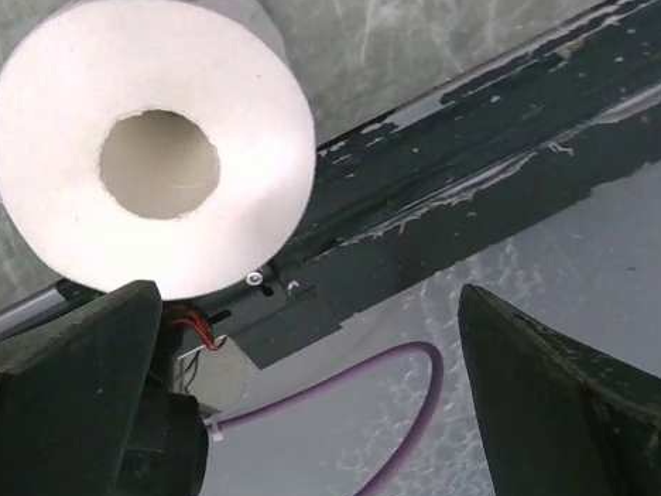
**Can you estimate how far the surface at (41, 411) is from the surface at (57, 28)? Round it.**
In the real scene, the surface at (57, 28) and the surface at (41, 411) are separated by 11 cm, point to point.

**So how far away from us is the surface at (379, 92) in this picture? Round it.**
The surface at (379, 92) lies at roughly 30 cm from the camera.

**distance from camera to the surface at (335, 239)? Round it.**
Measured from the camera, the surface at (335, 239) is 34 cm away.

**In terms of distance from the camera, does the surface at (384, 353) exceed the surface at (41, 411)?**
Yes

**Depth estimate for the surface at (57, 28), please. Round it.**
Measured from the camera, the surface at (57, 28) is 15 cm away.

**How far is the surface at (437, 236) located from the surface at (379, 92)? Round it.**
distance from the surface at (437, 236) to the surface at (379, 92) is roughly 10 cm

